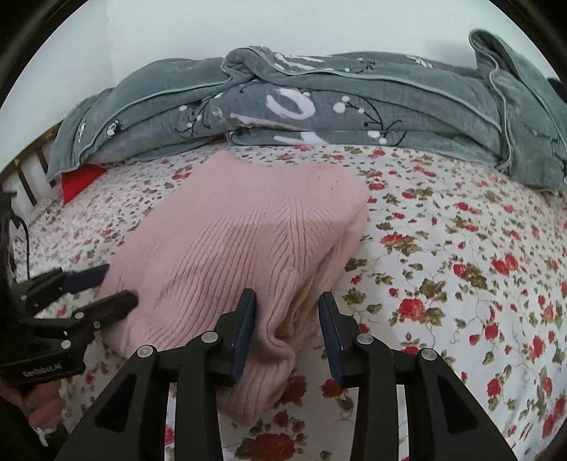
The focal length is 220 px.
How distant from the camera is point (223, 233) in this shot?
0.146m

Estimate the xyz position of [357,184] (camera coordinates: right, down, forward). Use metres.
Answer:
(0.063, -0.052, 0.187)

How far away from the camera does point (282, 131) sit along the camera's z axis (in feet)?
1.303

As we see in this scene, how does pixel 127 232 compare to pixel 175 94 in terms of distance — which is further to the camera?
pixel 175 94

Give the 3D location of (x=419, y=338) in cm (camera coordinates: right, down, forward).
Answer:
(8.2, 6.1, 10.9)

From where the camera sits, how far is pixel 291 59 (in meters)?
0.434

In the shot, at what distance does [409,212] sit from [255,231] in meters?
0.172

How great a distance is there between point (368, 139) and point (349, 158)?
70mm

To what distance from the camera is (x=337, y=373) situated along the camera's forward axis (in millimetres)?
66

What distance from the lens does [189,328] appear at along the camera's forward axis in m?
0.105

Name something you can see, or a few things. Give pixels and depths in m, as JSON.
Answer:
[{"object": "garment", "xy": [241, 240], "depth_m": 0.138}]

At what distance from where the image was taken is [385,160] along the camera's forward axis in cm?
31.3

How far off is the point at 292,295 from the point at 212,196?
140 mm

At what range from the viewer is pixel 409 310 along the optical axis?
127mm

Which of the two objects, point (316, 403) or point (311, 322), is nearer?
point (316, 403)

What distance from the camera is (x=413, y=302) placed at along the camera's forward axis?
0.428 ft

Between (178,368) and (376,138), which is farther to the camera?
(376,138)

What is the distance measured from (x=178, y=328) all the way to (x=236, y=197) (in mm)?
123
